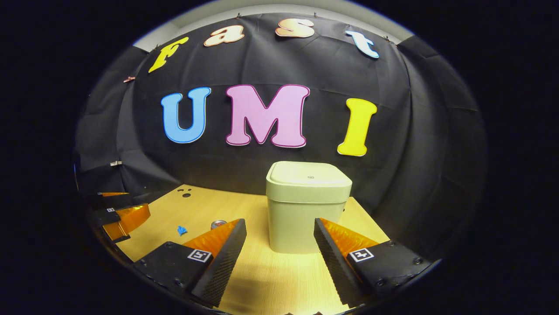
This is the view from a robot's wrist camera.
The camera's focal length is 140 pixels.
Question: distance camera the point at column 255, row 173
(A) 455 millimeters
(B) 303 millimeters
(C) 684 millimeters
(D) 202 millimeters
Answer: (C)

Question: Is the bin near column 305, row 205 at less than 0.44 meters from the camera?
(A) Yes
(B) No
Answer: (A)

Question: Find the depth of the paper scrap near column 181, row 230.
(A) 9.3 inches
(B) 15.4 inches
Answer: (B)

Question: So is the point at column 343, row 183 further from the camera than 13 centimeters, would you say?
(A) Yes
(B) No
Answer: (A)

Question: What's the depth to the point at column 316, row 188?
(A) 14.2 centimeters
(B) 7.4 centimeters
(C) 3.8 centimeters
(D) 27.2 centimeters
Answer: (D)

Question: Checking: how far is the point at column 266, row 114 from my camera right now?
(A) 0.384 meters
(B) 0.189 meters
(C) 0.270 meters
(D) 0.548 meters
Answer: (D)

